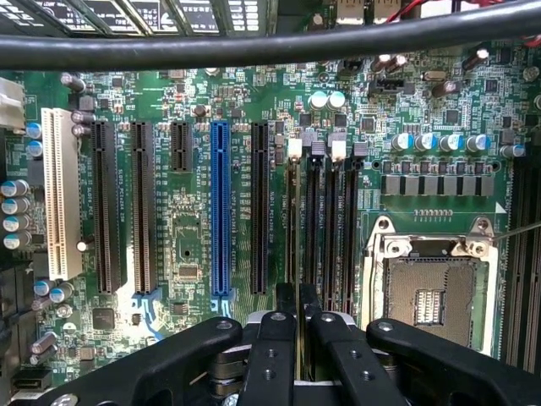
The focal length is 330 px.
What's the distance from my viewpoint to the bare processor socket at pixel 431,291? Answer in a sentence.
Answer:
The distance from the camera to the bare processor socket at pixel 431,291 is 18.6 cm.
Which lies at the greater depth: the surface at 337,299 or the surface at 279,382? Answer in a sentence.
Answer:
From the camera's viewpoint, the farther of the surface at 337,299 and the surface at 279,382 is the surface at 337,299.
Distance of the ram at pixel 292,221 from the lens? Answer in a sentence.
Answer:
In camera coordinates, the ram at pixel 292,221 has a depth of 18.1 cm.
I want to know how far the bare processor socket at pixel 431,291 is from the ram at pixel 292,221. Answer in a sentence.
Answer:
The distance from the bare processor socket at pixel 431,291 to the ram at pixel 292,221 is 8.9 cm.
What's the 3D distance the surface at 363,139 to the surface at 314,147? Answer in a sentence.
Answer:
The Euclidean distance from the surface at 363,139 to the surface at 314,147 measures 3.5 cm.
depth from camera for the surface at 325,146
Answer in a sentence.
Answer:
In this image, the depth of the surface at 325,146 is roughly 17.9 cm.
